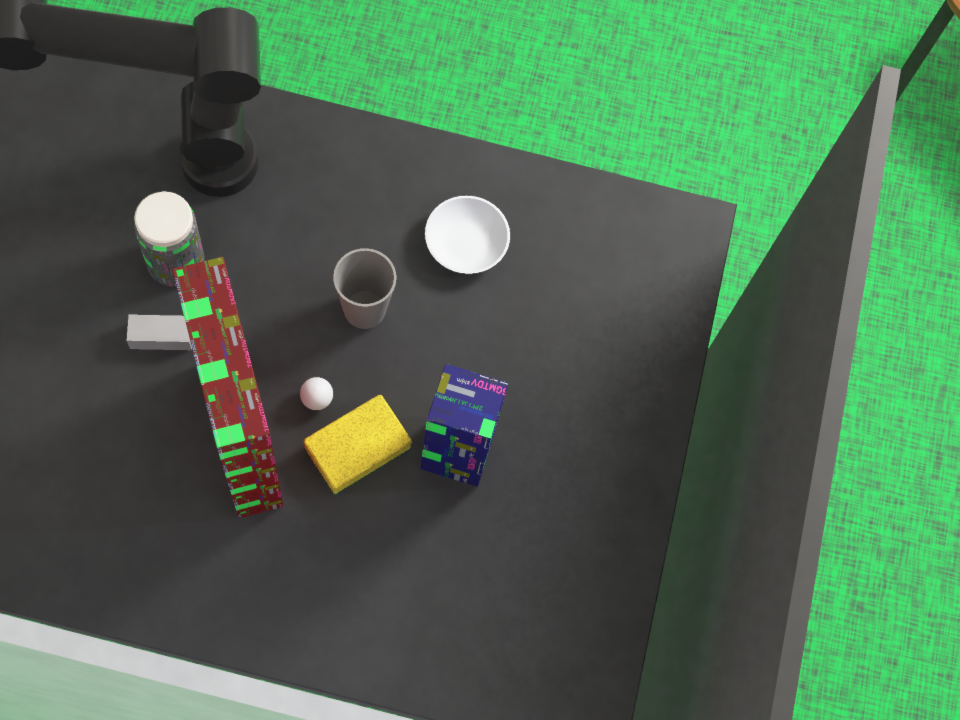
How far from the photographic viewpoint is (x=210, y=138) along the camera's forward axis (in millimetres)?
1832

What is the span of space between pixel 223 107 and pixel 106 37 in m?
0.151

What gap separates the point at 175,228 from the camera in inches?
70.92

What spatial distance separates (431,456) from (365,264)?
25.4cm

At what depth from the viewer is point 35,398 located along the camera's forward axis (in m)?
1.859

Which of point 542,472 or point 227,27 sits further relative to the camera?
point 542,472

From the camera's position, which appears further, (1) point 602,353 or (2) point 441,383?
(1) point 602,353

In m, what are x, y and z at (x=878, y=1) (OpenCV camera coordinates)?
(0.845, -0.760, 3.266)

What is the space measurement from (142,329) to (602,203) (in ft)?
1.993

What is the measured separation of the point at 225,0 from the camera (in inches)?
124.08

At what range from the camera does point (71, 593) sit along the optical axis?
1.784 meters

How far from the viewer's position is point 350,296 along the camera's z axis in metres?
1.927

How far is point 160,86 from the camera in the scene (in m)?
2.013

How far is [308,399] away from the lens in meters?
1.849

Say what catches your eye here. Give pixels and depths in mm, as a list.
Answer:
- bowl (467, 234): 1969 mm
- jar (167, 235): 1798 mm

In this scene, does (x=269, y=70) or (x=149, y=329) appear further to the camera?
(x=269, y=70)

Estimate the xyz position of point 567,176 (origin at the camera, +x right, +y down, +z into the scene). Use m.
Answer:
(0.114, -0.240, 2.012)

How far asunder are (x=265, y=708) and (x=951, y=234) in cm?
226.7
